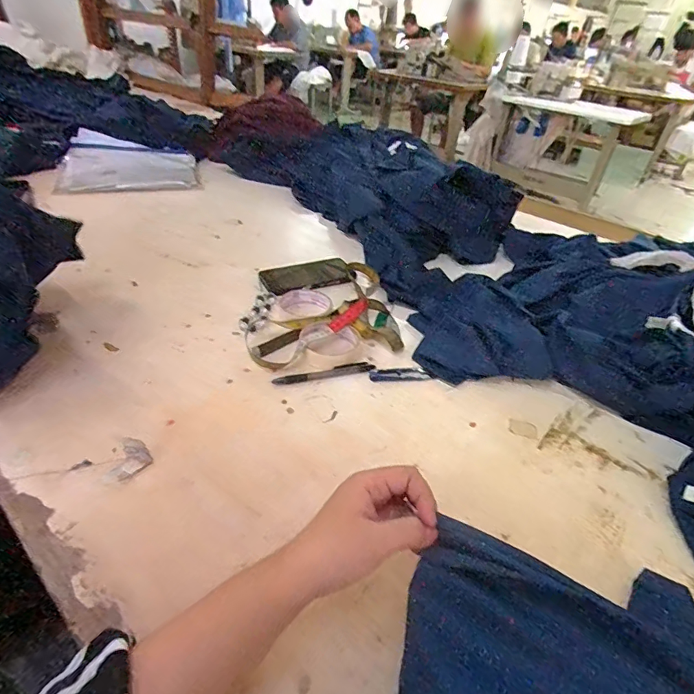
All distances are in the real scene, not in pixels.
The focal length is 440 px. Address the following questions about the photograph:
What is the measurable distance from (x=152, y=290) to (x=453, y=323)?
19.03 inches

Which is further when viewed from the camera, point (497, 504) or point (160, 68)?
point (160, 68)

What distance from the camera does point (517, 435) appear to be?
522 mm

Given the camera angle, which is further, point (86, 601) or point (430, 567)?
point (86, 601)

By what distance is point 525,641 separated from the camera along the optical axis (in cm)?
28.6

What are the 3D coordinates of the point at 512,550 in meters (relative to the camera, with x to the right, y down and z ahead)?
(0.113, 0.139, 0.302)

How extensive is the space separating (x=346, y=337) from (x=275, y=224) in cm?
56.1

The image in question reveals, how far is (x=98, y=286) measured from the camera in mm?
694

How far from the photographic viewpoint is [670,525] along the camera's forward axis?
43.6 centimetres

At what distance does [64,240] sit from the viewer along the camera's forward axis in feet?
1.955

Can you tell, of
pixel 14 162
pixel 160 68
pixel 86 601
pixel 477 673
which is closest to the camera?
pixel 477 673

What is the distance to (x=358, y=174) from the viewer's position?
1.031m

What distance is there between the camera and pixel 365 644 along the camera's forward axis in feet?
1.125

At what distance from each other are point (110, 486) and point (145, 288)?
0.397 m

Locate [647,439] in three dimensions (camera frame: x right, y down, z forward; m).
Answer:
(0.355, 0.109, 0.521)

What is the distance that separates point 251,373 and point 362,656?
33.8cm

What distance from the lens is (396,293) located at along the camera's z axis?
747 millimetres

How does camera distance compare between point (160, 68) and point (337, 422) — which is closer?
point (337, 422)

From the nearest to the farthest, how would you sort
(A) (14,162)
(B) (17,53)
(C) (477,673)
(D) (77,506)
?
(C) (477,673) → (D) (77,506) → (A) (14,162) → (B) (17,53)

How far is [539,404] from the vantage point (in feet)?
1.859

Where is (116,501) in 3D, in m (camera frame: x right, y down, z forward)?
(-0.218, 0.146, 0.416)

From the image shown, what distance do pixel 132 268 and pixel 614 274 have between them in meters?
0.805

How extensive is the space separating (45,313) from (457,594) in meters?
0.637
